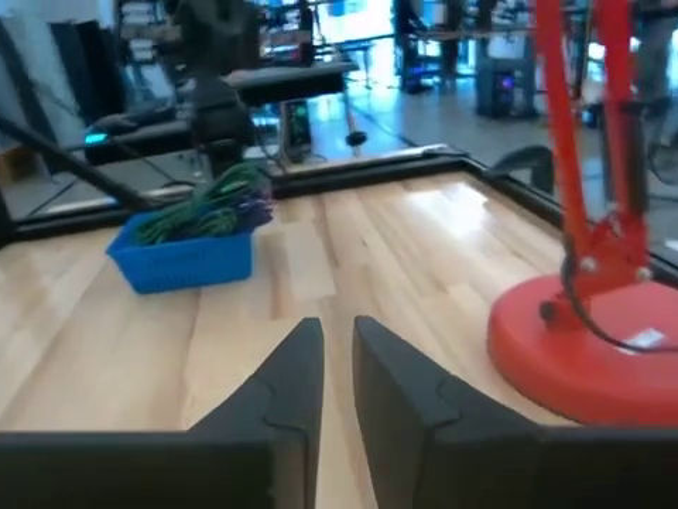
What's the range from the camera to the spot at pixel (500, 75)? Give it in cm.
Roughly 493.1 cm.
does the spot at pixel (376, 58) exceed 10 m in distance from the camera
No.
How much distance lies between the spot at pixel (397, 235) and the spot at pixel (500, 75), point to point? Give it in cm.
Approximately 501.7 cm.
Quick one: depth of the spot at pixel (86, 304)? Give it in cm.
Depth: 46.4 cm.
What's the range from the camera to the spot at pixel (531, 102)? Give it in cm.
Looks like 493.7 cm.
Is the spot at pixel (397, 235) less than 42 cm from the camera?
No.
